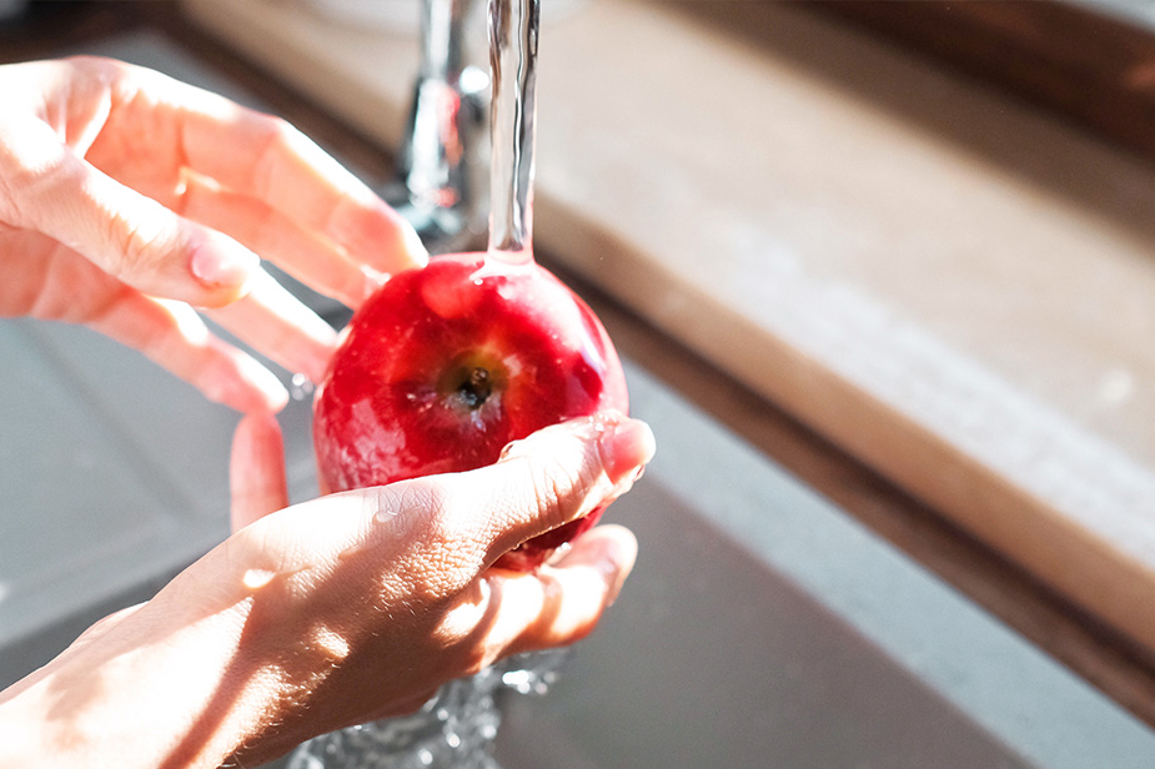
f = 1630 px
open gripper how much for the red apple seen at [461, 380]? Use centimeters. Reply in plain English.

The red apple seen at [461, 380]: about 7.4cm.

